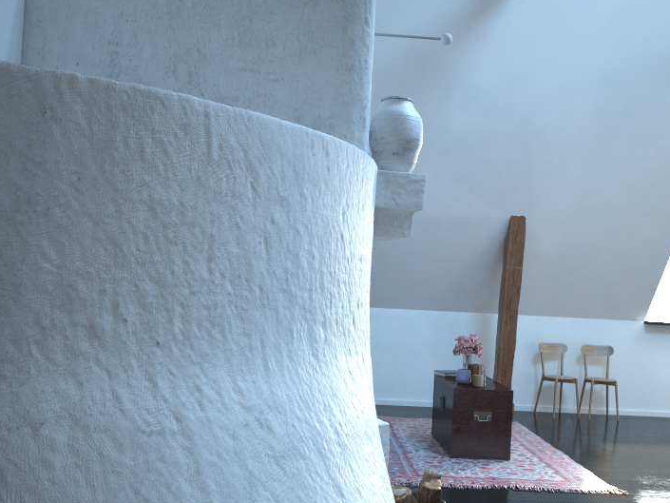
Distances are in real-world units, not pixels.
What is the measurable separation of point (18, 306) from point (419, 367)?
6.85 m

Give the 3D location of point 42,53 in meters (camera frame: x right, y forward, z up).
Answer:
(-0.99, 2.91, 0.67)

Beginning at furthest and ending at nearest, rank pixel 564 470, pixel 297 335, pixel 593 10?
pixel 593 10
pixel 564 470
pixel 297 335

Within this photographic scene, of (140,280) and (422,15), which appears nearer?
(140,280)

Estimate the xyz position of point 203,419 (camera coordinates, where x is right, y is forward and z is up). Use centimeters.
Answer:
(-28, 183, -36)

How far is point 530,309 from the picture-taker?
8.29 metres

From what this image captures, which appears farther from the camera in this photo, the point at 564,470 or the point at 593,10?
the point at 593,10

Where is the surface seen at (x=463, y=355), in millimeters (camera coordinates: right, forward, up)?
(1006, 6558, -812)

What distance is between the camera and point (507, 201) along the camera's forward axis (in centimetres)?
748

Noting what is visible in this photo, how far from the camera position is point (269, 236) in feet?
6.80

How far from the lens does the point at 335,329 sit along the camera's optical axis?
92.3 inches

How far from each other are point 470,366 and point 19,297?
4889 mm

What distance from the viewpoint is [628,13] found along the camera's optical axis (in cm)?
638

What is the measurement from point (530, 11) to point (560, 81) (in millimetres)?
657

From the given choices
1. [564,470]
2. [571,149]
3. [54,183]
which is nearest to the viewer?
[54,183]

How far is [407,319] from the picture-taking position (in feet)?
27.2

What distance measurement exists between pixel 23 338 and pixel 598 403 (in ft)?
24.7

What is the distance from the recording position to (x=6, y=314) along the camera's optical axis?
167cm

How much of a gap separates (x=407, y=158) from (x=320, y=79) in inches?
16.5

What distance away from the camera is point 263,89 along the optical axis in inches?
115

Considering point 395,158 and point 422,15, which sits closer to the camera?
point 395,158

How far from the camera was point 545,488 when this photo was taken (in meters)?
5.05

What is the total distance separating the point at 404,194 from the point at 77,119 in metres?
1.48
